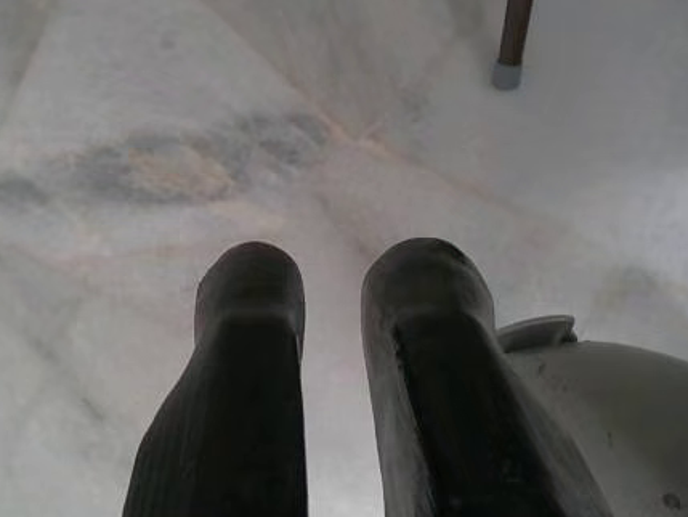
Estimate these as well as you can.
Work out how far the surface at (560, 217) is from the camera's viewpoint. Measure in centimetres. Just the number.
60.5
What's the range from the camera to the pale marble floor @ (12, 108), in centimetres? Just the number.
62.8
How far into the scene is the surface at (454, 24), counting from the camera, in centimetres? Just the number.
59.9
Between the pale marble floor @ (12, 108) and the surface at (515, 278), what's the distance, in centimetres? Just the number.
52.1
